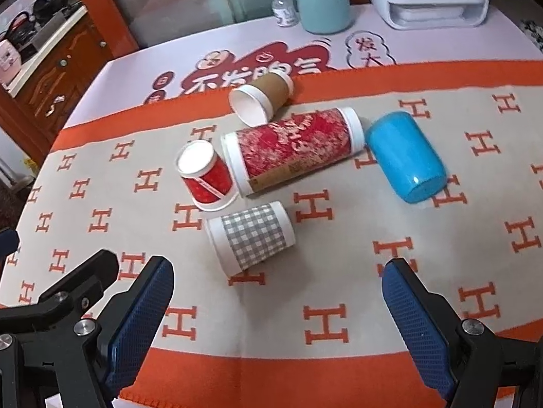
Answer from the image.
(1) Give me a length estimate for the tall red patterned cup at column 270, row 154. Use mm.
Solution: About 167 millimetres
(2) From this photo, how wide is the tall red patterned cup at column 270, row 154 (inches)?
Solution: About 2.7 inches
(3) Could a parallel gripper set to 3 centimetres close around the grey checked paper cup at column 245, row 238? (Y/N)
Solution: N
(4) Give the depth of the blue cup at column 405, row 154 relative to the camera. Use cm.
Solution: About 33.9 centimetres
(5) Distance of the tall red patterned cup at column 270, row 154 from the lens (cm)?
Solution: About 36.4 centimetres
